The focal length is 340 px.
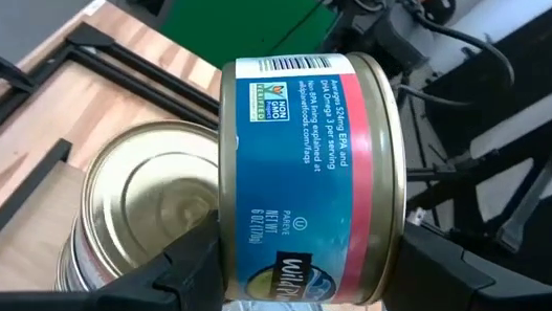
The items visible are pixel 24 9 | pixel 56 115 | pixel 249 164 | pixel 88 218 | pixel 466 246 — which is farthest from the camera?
pixel 24 9

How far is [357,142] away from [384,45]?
0.29 meters

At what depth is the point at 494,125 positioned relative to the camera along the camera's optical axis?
3126mm

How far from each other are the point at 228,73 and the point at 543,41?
3.76 meters

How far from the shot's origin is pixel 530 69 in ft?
9.78

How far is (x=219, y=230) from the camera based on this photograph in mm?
86

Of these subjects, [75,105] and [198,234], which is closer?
[198,234]

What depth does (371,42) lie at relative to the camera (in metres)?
0.36

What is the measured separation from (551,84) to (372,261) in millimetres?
3617

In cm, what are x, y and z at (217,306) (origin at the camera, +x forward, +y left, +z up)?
(8.2, 1.5, -3.8)

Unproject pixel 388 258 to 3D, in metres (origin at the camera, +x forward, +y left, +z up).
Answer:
(0.086, -0.028, -0.026)

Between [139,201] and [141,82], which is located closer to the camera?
[139,201]

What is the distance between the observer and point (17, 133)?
17.03 inches

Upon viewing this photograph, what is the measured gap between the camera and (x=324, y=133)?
0.09m

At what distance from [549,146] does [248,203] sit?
0.74 m

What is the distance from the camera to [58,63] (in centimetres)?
51.4

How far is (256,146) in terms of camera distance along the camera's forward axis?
83 mm

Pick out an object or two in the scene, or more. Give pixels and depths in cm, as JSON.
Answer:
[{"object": "held tin", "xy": [311, 179], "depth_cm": 8.2}]
